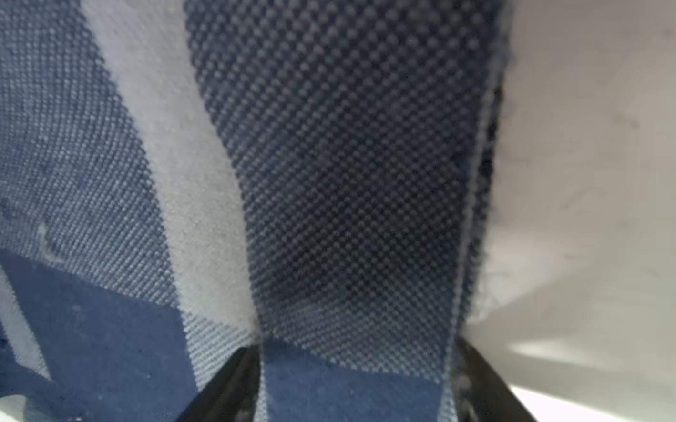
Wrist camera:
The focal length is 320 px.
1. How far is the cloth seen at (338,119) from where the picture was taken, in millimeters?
70 millimeters.
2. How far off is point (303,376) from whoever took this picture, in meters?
0.108 meters.
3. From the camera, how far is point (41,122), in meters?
0.089 meters.
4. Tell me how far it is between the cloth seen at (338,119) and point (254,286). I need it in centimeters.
5.5 centimeters.
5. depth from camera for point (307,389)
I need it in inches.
4.4 inches.
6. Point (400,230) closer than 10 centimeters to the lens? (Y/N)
Y.
